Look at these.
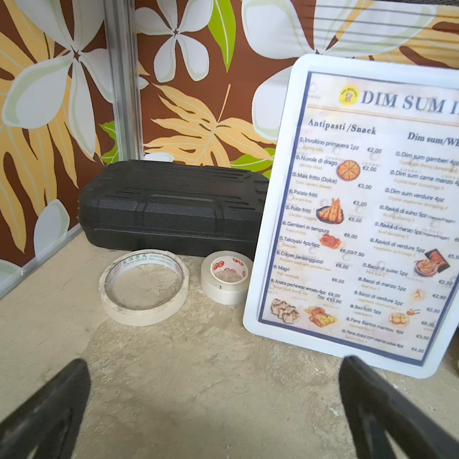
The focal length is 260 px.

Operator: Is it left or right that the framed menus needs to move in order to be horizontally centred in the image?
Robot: Left.
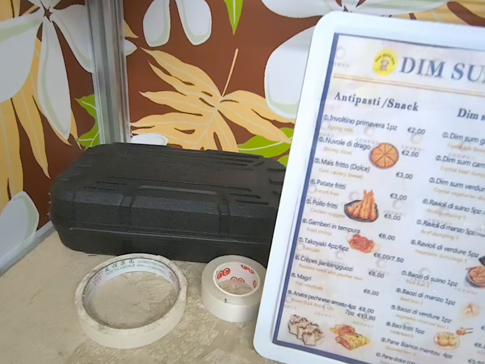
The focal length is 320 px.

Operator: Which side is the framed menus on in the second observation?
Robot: Right.
